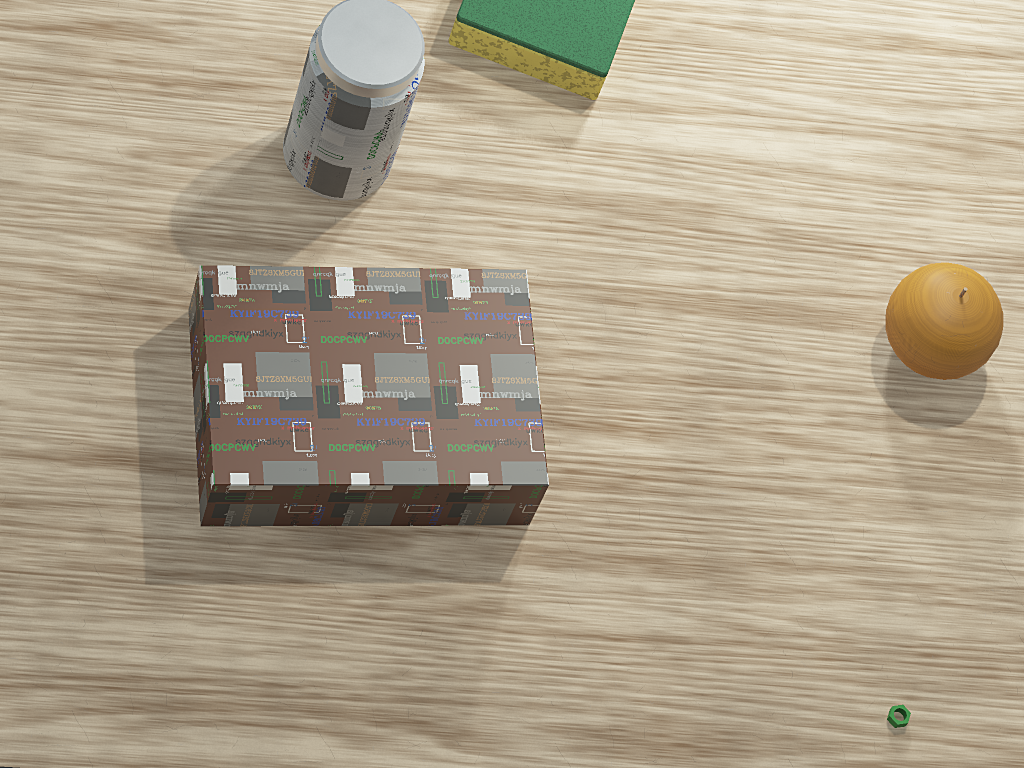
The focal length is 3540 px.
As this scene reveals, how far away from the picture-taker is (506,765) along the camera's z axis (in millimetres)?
2218

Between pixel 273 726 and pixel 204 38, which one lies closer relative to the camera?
pixel 273 726

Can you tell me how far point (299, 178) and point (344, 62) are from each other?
138 millimetres

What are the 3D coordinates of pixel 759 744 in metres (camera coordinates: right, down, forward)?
(0.158, 0.230, 2.258)

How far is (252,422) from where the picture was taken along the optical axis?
2.217 m

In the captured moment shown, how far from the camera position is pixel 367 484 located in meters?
2.214

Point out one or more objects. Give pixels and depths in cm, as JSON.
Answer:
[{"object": "jar", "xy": [354, 98], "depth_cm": 225.8}, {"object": "box", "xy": [365, 397], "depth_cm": 224.1}]

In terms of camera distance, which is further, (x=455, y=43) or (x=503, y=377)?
(x=455, y=43)

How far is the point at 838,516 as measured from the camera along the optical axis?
2343 millimetres

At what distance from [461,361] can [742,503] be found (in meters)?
0.217

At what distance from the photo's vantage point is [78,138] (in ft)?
7.733

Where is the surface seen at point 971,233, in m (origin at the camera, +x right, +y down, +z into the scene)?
(0.320, -0.105, 2.463)

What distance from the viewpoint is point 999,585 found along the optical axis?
2344 mm

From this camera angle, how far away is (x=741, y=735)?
2259 millimetres

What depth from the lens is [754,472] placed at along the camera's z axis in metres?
2.345

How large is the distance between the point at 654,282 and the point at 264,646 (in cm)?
38.5

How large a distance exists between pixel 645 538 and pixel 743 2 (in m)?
0.431

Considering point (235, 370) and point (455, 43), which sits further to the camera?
point (455, 43)
